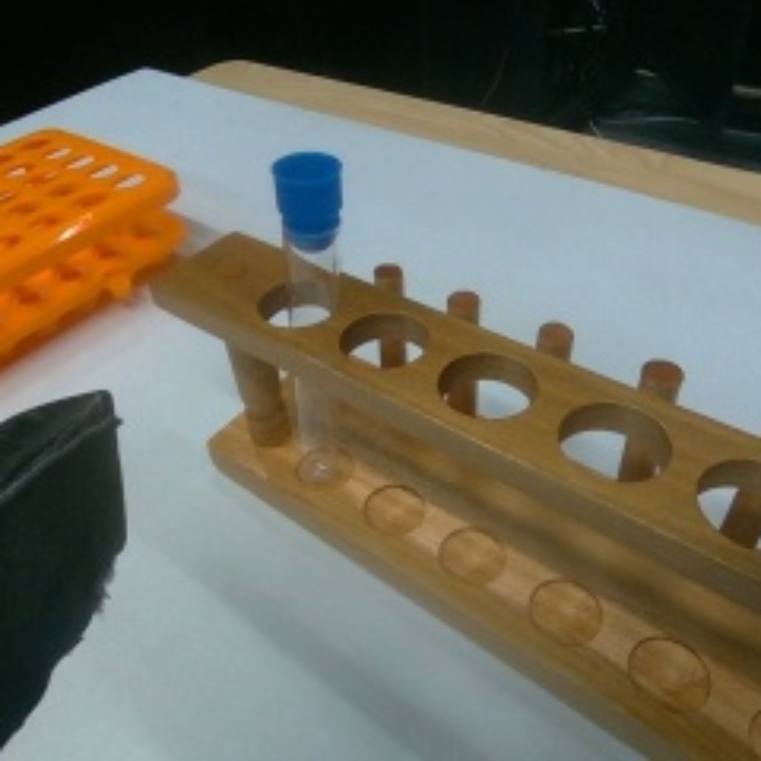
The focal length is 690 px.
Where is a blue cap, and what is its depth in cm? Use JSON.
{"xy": [305, 169], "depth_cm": 15.9}
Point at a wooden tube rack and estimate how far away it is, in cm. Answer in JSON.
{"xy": [565, 556], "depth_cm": 20.4}
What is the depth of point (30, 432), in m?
0.074
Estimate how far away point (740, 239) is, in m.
0.344
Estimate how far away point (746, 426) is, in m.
0.254
